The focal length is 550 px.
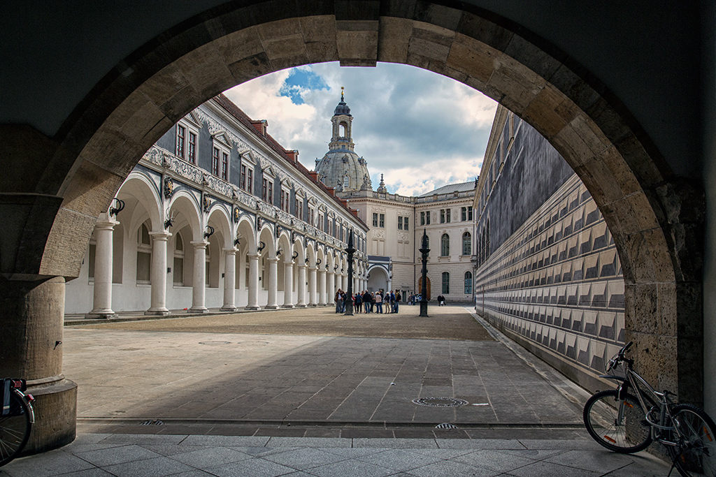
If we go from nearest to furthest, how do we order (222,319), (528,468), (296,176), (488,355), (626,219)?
(528,468) < (626,219) < (488,355) < (222,319) < (296,176)

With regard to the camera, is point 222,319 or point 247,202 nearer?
point 222,319

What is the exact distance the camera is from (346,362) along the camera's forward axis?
967 centimetres

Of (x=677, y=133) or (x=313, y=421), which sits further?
(x=313, y=421)

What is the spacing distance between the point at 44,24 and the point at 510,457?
17.0 feet

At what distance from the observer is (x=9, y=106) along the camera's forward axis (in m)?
4.59

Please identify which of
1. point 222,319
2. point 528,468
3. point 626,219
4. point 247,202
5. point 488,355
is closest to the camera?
point 528,468

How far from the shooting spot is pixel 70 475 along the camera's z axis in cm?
378

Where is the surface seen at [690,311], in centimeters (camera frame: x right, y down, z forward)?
(250, 55, 416)

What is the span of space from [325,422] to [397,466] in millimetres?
1450

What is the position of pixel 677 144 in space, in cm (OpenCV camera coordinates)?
(249, -74, 430)

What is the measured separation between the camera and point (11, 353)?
14.5 feet

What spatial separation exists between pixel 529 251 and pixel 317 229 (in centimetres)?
3692

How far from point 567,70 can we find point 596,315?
12.4ft

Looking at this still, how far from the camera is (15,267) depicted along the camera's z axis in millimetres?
4434

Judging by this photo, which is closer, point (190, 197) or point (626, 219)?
point (626, 219)

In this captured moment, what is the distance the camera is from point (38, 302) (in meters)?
4.55

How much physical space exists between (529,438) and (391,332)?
40.9 ft

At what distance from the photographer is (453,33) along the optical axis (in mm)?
4457

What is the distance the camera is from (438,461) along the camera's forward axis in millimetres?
4168

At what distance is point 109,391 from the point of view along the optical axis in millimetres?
6762

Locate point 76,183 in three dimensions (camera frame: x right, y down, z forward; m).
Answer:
(-2.44, -0.48, 4.79)

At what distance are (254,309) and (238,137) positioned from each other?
10.6 m
